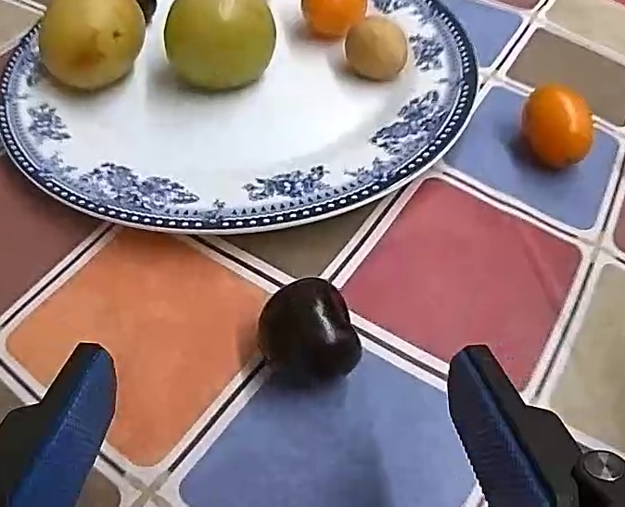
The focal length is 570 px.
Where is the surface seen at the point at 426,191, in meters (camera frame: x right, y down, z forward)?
(0.042, -0.023, 0.208)

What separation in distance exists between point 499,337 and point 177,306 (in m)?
0.102

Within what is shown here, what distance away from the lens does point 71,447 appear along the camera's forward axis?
94mm

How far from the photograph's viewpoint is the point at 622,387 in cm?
16.1

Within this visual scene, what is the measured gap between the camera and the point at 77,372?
106 millimetres

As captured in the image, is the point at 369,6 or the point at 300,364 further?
the point at 369,6

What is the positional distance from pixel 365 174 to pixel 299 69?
0.078 meters

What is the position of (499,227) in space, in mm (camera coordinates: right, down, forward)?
(68, -9, 199)

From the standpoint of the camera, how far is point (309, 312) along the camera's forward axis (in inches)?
5.89

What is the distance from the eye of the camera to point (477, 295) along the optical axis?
0.182 m

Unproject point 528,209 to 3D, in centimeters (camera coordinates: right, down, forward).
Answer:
(8.1, -1.5, 20.4)

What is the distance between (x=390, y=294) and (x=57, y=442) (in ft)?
0.385

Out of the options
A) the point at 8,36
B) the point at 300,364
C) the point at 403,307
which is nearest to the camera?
the point at 300,364

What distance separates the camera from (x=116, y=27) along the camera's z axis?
21.2 centimetres

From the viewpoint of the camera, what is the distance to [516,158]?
0.220 metres

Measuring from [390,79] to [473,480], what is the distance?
169mm

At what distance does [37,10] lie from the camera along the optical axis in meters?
0.286

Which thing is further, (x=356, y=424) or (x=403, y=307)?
(x=403, y=307)

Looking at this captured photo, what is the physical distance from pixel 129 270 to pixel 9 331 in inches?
1.80

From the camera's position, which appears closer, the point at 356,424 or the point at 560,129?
the point at 356,424

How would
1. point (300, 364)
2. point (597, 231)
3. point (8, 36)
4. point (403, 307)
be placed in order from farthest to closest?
point (8, 36) > point (597, 231) > point (403, 307) > point (300, 364)

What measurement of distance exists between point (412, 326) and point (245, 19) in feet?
0.446

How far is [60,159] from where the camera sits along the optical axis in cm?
19.6
